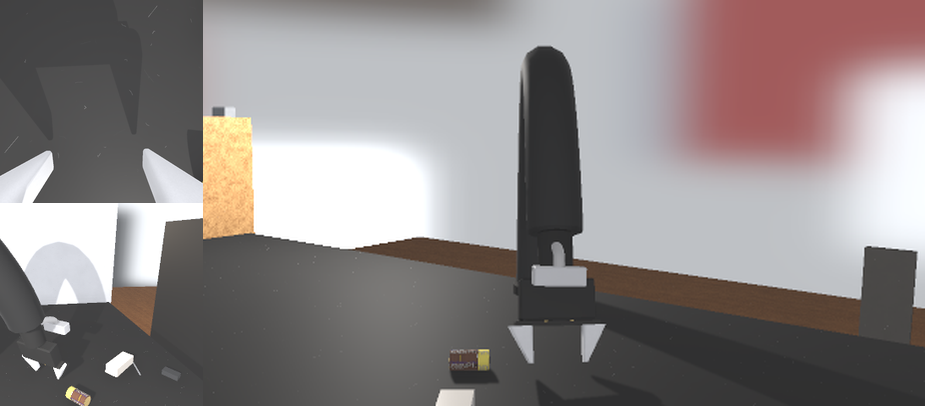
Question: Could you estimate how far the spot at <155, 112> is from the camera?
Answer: approximately 11.6 cm

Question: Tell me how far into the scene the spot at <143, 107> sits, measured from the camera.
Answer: approximately 11.7 cm

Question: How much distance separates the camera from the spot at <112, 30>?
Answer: approximately 13.0 cm

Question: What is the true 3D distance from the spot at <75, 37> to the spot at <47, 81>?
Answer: approximately 4.9 cm

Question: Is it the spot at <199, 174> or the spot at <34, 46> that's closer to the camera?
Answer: the spot at <199, 174>

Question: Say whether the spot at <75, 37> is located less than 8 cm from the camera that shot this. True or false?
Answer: false

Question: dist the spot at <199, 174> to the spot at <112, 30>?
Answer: approximately 15.2 cm

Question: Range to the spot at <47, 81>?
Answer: approximately 12.5 cm

